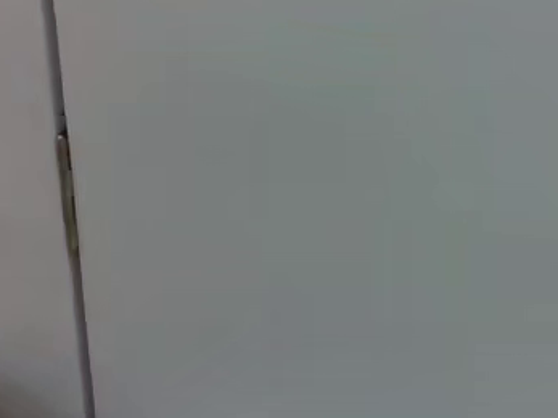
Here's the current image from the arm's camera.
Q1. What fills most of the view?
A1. A plain, smooth, pale grey surface fills most of the view.

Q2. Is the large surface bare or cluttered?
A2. Bare

Q3. Please tell me the depth of the point at column 430, row 129 as seen from the camera. Answer in cm. Roughly is fine.
A3. 28 centimeters

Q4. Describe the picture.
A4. A blurry close view of a plain grey surface, with a dark, near-vertical seam on the left that has a narrow metallic-looking piece set in it.

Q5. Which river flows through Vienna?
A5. The Danube flows through Vienna.

